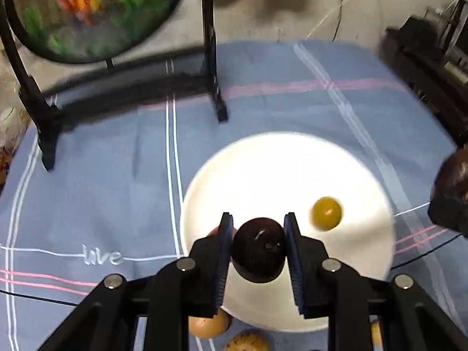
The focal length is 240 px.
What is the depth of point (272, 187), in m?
0.319
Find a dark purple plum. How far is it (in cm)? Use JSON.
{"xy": [259, 250], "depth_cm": 10.7}
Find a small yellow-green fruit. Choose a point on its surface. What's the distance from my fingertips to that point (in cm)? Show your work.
Where the fingertips would meet: pixel (256, 219), depth ≈ 13.1 cm
Small yellow-green fruit: pixel (326, 213), depth ≈ 26.7 cm
Forward = object depth - fingertip depth = 26.7 - 13.1 = 13.6 cm
Right of the fingertips ≈ 8.1 cm
Down from the fingertips ≈ 3.0 cm
Total distance = sqrt(forward^2 + right^2 + down^2) = sqrt(13.6^2 + 8.1^2 + 3.0^2) = 16.1 cm
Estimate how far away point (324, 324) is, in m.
0.190
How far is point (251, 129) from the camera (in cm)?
39.3
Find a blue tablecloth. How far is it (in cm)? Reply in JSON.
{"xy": [100, 183], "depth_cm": 30.5}
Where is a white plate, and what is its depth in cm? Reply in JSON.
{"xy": [285, 167], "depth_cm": 33.5}
